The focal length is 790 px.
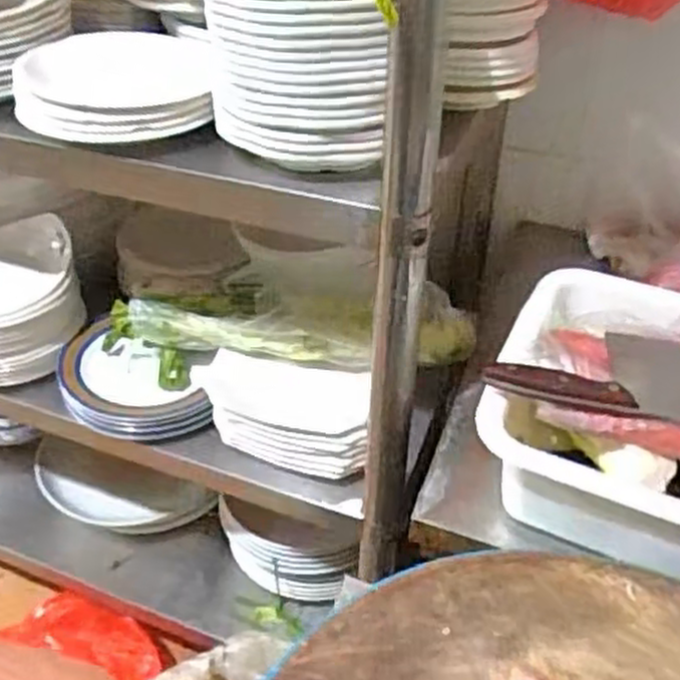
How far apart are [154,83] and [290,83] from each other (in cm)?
17.1

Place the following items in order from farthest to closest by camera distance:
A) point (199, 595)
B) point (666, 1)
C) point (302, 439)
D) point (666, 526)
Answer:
1. point (199, 595)
2. point (302, 439)
3. point (666, 1)
4. point (666, 526)

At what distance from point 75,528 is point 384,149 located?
39.13 inches

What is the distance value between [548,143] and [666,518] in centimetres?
60.5

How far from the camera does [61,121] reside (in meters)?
0.724

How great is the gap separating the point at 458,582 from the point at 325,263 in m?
0.554

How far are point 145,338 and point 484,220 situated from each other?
53.2 cm

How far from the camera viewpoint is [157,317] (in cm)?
101.6

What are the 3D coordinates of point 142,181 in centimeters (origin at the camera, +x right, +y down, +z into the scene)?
(-19.1, -15.4, 74.2)

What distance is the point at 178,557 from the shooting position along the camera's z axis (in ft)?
4.467

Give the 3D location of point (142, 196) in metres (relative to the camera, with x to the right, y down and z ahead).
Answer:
(-0.194, -0.142, 0.756)

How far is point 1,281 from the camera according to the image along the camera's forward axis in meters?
1.041

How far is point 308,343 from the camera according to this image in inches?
38.84

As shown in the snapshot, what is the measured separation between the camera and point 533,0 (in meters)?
0.746

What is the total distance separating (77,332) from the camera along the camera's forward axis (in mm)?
1055

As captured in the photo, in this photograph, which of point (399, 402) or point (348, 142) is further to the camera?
point (399, 402)

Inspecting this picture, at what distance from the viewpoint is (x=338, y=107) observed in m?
0.670

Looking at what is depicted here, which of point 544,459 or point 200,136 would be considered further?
point 200,136

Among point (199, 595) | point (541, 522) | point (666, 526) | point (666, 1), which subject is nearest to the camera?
point (666, 526)

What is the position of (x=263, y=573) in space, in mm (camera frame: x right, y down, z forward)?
(-121, 359, 1243)

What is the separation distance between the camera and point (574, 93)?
1028 millimetres

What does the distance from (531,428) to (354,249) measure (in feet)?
1.140

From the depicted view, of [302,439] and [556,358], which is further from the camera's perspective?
[302,439]
